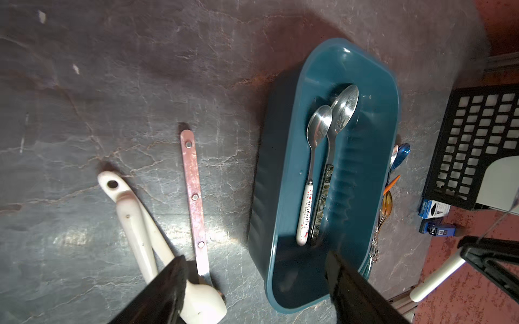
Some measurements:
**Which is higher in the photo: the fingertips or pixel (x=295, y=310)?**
The fingertips.

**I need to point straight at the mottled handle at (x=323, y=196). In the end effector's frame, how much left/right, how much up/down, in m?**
0.093 m to the right / 0.069 m down.

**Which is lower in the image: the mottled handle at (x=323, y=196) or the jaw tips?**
The jaw tips.

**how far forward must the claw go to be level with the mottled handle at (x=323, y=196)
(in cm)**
14.5 cm.

